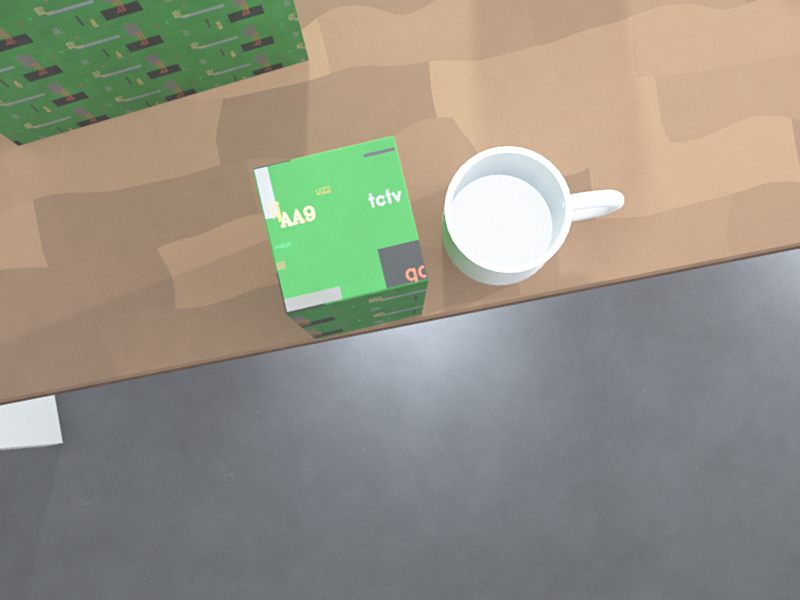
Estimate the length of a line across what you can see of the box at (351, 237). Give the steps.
Physical size ≈ 6.9 cm
Edge pixels: (273, 256), (414, 223)
Apparent size = √((414 - 273)² + (256 - 223)²) = 145 px
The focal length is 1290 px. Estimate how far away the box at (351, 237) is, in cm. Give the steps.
Depth = focal length · physical size / apparent size = 1290 · 6.9 / 145 = 61.4 cm
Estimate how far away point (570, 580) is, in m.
1.569
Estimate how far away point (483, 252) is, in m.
0.820
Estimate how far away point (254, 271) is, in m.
0.823
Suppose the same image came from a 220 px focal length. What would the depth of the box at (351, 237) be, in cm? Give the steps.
Depth = focal length · physical size / apparent size = 220 · 6.9 / 145 = 10.5 cm
